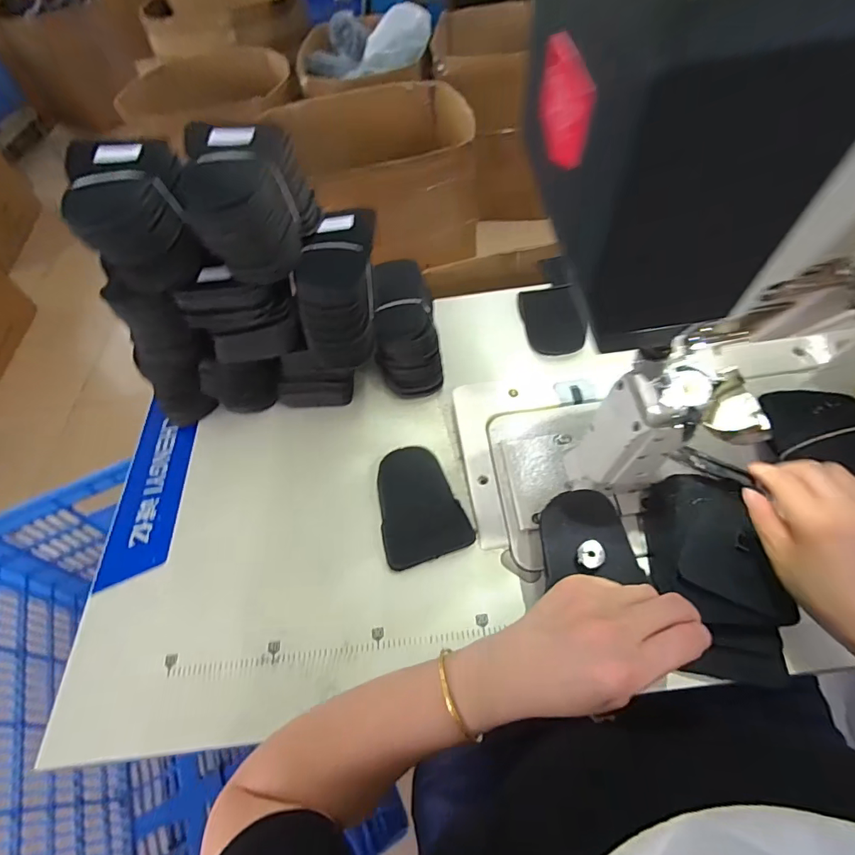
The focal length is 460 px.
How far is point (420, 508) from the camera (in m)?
0.51
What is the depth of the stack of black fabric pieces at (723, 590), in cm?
41.9
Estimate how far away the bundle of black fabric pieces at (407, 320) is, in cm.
59.2
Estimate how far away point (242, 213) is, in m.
0.40
